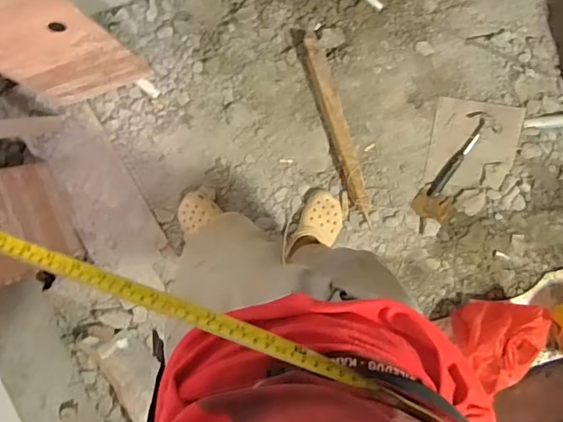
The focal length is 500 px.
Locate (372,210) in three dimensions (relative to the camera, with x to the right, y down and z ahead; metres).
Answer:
(0.261, -0.003, 1.405)

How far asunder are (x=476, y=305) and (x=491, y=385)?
0.219 metres

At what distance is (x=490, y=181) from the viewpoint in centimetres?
136.0

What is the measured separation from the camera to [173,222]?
140.0 cm

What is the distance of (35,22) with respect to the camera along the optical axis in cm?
103.7

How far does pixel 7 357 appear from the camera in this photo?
126.1 centimetres

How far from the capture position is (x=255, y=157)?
136.7 centimetres

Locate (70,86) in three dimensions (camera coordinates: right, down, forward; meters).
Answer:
(-0.511, -0.307, 1.292)

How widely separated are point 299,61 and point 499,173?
0.641m

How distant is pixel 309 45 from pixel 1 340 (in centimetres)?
99.5

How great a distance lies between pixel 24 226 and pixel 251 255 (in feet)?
2.757

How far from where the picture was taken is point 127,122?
4.425ft

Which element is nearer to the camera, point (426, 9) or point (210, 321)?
point (210, 321)

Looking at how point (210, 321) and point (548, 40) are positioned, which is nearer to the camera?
point (210, 321)

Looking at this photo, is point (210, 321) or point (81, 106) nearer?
point (210, 321)

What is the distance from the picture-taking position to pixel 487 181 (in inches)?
53.57

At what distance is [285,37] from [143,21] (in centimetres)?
35.3

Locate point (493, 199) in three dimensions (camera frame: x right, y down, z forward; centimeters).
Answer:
(61.1, -3.4, 137.1)

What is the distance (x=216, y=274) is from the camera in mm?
625

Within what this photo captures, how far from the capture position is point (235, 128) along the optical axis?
1.350 meters

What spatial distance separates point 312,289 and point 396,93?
89.8 centimetres
